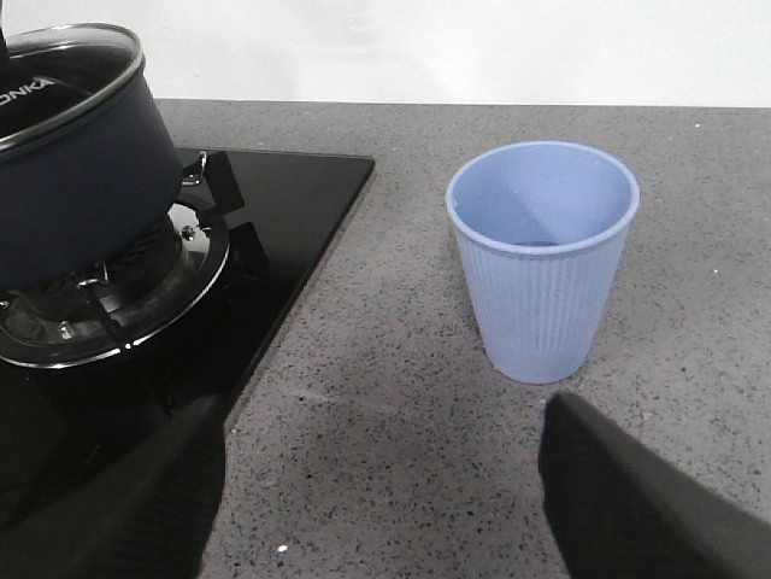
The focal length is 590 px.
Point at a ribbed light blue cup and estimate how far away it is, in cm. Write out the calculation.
Position in the image: (542, 210)
Edge pixels: (489, 358), (561, 142)
Apparent span = √((561 - 489)² + (358 - 142)²) = 228 px
Real span ≈ 11.8 cm
Distance = focal length · real span / apparent span = 590 · 11.8 / 228 = 30.5 cm
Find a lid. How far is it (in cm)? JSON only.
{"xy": [36, 91], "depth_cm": 31.3}
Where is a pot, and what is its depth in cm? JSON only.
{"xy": [89, 163], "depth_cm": 31.5}
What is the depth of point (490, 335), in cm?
29.8
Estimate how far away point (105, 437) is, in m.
0.33
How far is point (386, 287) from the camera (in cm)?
39.3
